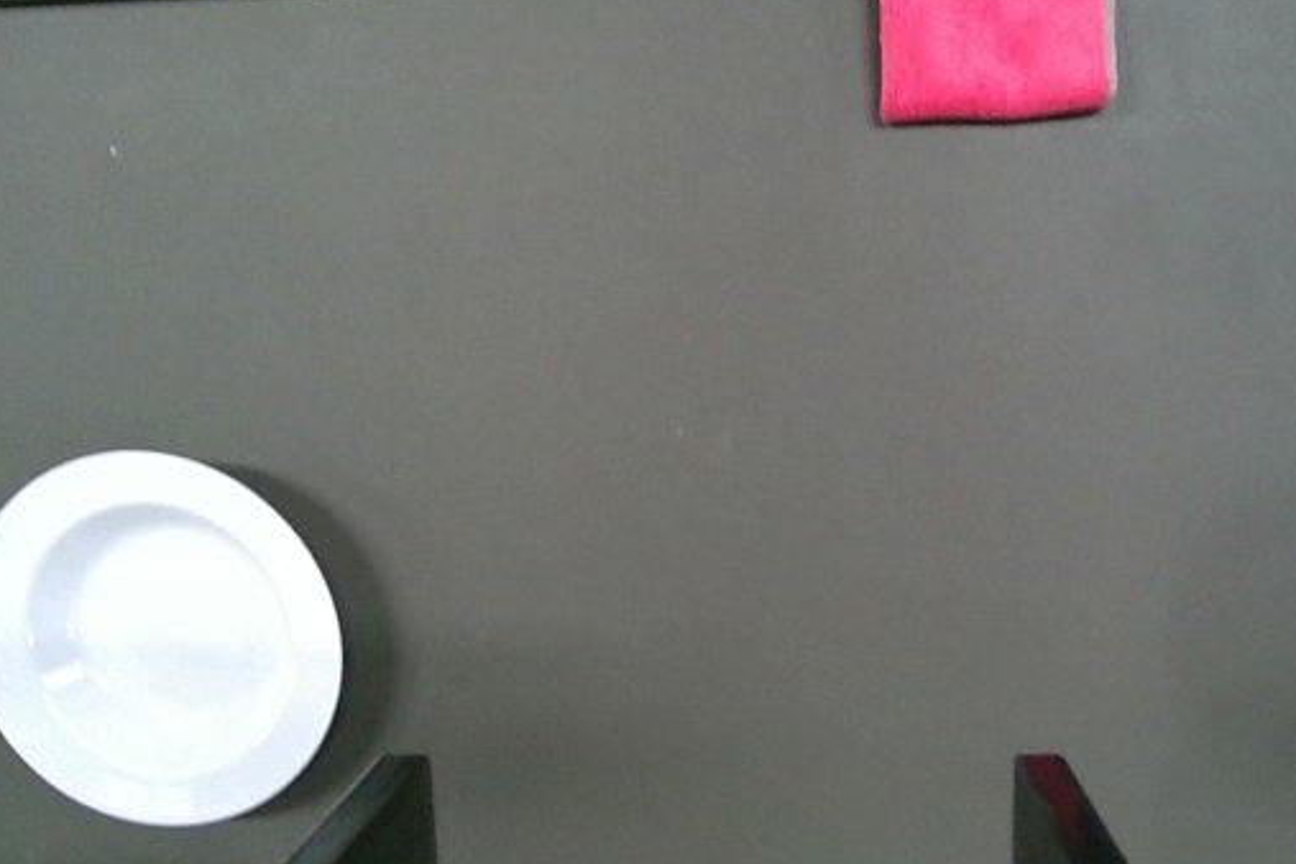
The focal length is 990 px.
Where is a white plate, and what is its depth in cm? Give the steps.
Position in the image: (149, 637)
Edges: (12, 499), (294, 781)
Apparent span = √((294 - 12)² + (781 - 499)²) = 399 px
True span ≈ 22.5 cm
Depth = focal length · true span / apparent span = 990 · 22.5 / 399 = 55.8 cm
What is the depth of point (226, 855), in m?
0.612
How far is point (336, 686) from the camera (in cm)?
55.8
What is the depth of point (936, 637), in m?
0.565
